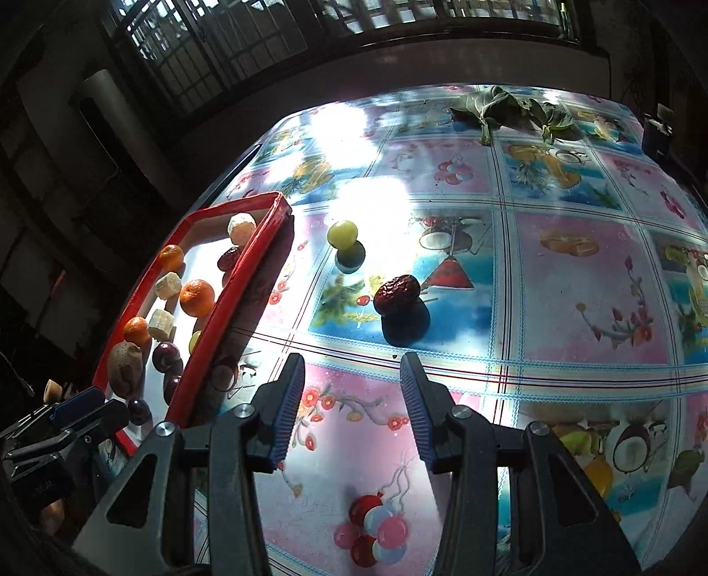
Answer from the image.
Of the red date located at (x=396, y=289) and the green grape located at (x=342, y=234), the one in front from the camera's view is the red date.
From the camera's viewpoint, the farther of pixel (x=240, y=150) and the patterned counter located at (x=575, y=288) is pixel (x=240, y=150).
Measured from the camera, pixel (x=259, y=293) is 23.2 cm away.
